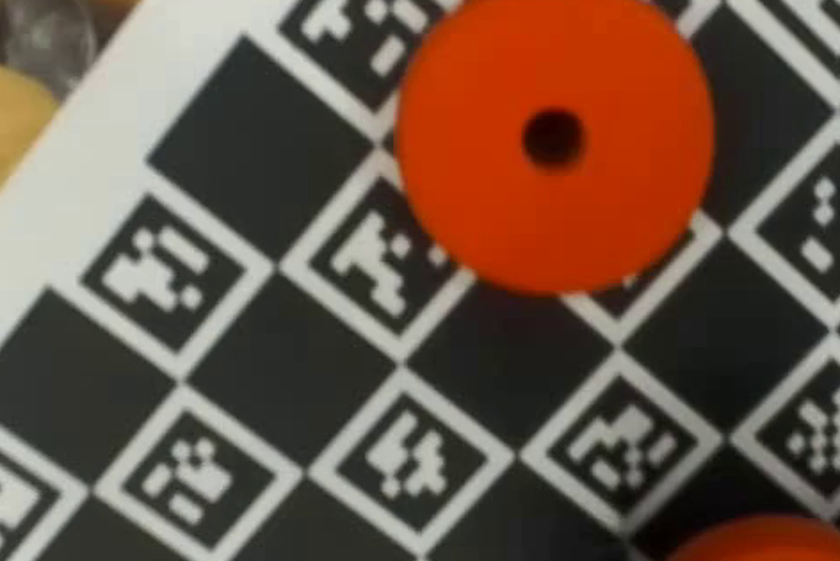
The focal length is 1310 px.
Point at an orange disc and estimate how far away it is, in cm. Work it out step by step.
Location: (500, 136)
Edges: (397, 105), (711, 159)
Apparent size = √((711 - 397)² + (159 - 105)²) = 319 px
Real size ≈ 3.6 cm
Depth = focal length · real size / apparent size = 1310 · 3.6 / 319 = 14.8 cm
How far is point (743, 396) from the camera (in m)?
0.173
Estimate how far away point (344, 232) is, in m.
0.162
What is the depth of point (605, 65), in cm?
14.6
